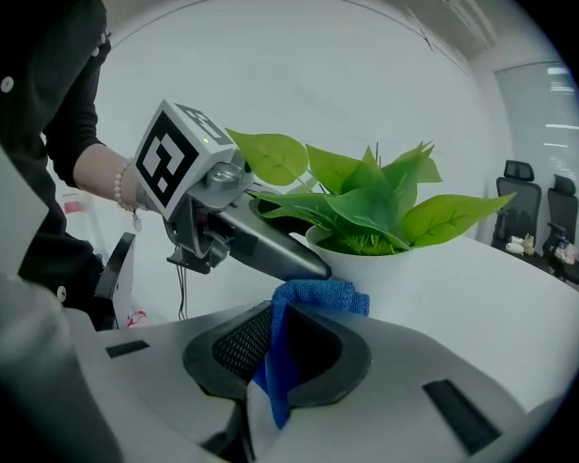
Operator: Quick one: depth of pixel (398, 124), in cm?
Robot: 44.8 centimetres
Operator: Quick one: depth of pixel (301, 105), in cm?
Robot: 39.3 centimetres
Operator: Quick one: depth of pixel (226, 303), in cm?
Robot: 46.8 centimetres
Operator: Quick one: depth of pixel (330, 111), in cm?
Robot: 40.9 centimetres
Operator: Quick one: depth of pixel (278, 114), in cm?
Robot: 39.2 centimetres
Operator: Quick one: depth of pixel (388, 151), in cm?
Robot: 47.4 centimetres
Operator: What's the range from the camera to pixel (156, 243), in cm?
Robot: 41.9 centimetres
